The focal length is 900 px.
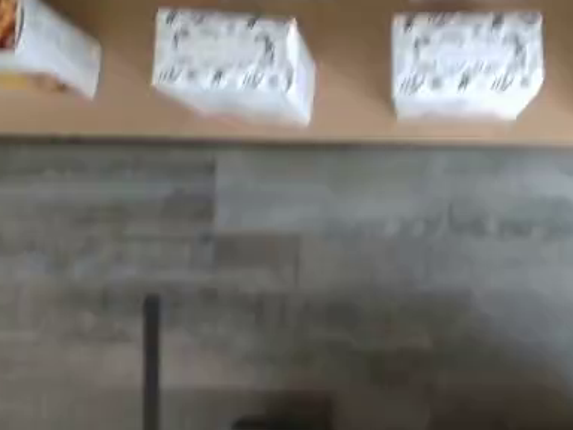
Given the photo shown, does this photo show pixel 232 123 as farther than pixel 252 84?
Yes

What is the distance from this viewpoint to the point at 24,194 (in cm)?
106.4

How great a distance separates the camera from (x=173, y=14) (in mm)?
774

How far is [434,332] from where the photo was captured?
98.9 centimetres

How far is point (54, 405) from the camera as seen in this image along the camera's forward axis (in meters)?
1.057

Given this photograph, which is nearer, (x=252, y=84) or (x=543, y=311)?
(x=252, y=84)

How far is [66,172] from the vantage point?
3.467 ft

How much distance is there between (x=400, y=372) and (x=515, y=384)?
0.124 metres

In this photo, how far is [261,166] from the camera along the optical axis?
1020 mm

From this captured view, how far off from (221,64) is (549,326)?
0.467 m

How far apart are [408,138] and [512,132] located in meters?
0.104

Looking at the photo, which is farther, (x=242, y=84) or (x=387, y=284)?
(x=387, y=284)

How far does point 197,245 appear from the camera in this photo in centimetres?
103.1

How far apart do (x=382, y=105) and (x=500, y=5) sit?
150mm

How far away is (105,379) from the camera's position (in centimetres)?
104.7

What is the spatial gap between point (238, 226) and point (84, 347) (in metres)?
0.228

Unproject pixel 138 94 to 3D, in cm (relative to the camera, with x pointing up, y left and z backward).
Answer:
(12.9, 15.9, -96.3)

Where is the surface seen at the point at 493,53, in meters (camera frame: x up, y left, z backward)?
(0.131, -0.168, -0.725)

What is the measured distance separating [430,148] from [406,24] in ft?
0.893

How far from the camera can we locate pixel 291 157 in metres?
1.015

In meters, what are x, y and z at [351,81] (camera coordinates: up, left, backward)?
(0.137, -0.067, -0.921)
